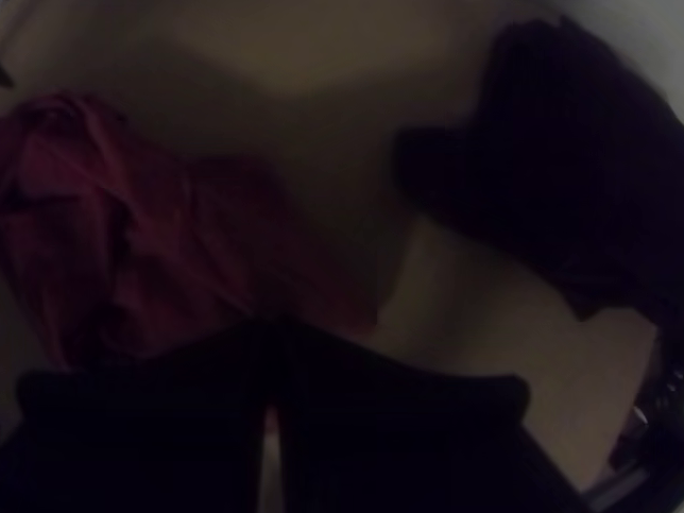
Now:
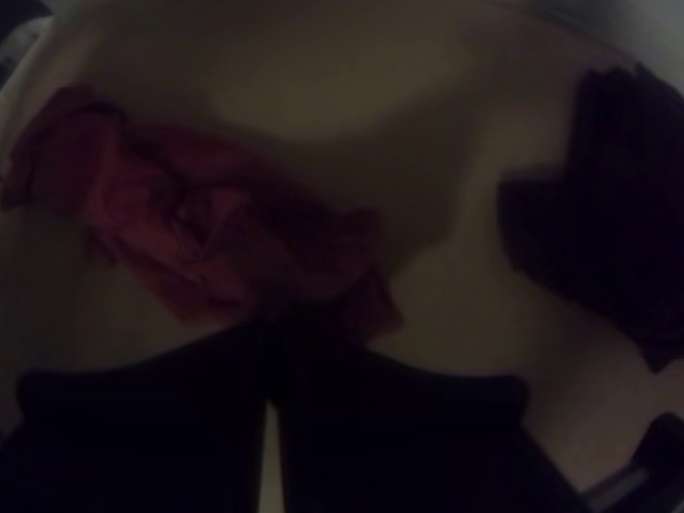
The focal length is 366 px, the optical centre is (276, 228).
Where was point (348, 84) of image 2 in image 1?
[259, 48]
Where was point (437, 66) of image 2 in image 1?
[346, 26]
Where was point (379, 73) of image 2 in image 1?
[289, 36]
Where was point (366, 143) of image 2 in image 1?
[272, 102]
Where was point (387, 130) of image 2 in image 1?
[292, 88]
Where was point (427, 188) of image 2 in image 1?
[328, 140]
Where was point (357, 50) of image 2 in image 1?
[271, 16]
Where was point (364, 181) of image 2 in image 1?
[268, 136]
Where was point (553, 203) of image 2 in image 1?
[455, 150]
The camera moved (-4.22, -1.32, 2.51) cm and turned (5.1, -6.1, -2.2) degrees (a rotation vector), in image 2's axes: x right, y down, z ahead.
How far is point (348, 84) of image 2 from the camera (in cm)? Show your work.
Match in image 1: (259, 48)
Lens distortion: too large to triangulate
Depth ≈ 32.4 cm
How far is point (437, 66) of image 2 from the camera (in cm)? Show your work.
Match in image 1: (346, 26)
Lens distortion: too large to triangulate
Depth ≈ 30.1 cm
